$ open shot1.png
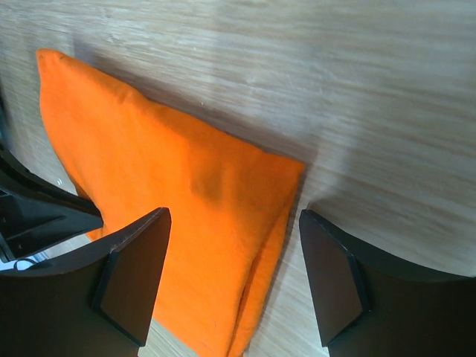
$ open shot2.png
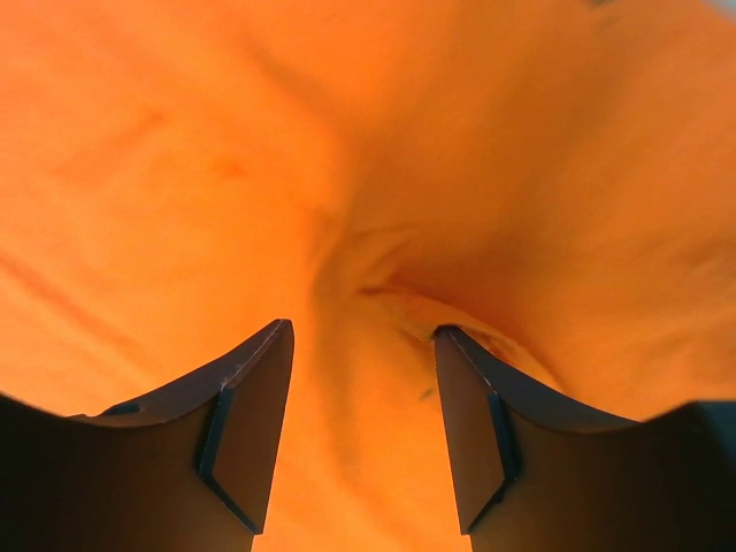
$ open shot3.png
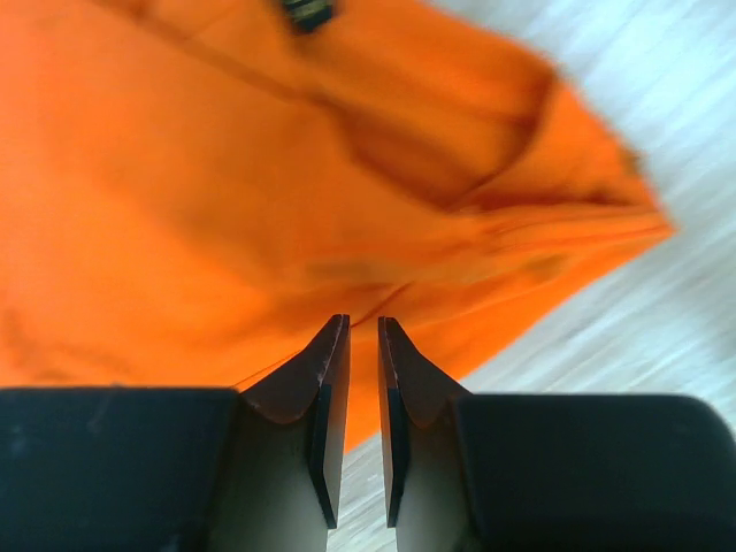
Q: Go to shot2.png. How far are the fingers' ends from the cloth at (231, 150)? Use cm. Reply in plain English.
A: Close to 7.8 centimetres.
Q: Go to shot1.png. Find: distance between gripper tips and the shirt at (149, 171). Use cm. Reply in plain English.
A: 7.1 centimetres away.
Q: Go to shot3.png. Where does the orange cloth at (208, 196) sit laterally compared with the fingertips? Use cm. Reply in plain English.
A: It's 5.8 centimetres left.
